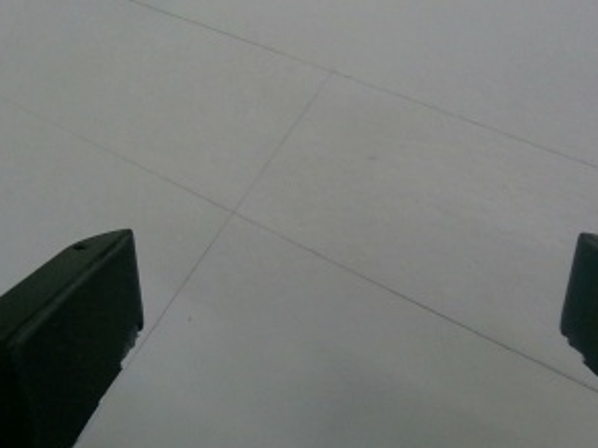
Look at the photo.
In the real scene, the point at (89, 369) and the point at (78, 397) are separated by 0.005 m, point to point.
The camera's distance to the point at (89, 369) comes out to 0.074 m.
The Euclidean distance from the point at (576, 129) to the point at (596, 56) measures 0.049 m.
The extra depth of the point at (578, 144) over the point at (480, 359) is 0.036 m.
The depth of the point at (596, 56) exceeds that of the point at (78, 397) by 0.149 m.
